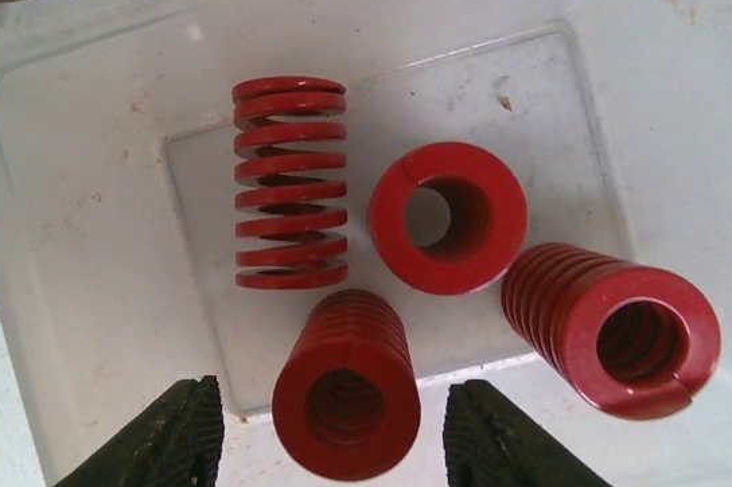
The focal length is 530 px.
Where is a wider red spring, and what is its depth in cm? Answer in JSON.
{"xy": [627, 330], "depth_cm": 11.0}
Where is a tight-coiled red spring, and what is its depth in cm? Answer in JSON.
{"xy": [280, 110], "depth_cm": 12.3}
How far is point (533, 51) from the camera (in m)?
0.147
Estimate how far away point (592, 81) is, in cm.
14.7
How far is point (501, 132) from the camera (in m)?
0.149
